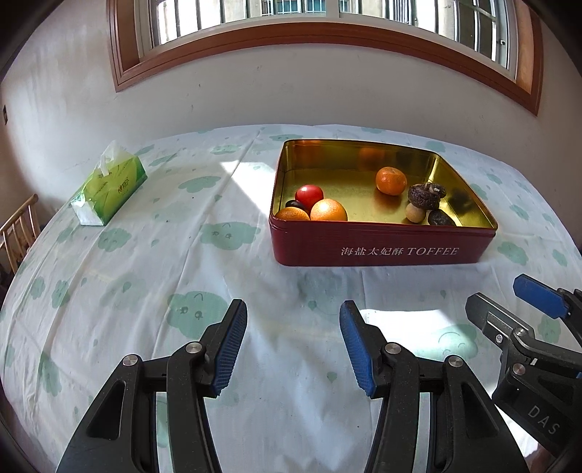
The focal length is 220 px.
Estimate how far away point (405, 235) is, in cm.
16.7
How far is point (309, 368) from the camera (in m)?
0.138
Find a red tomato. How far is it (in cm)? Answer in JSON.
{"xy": [308, 194], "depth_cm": 23.3}
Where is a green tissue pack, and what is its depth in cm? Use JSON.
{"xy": [118, 174], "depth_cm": 27.4}
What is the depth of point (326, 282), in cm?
18.8
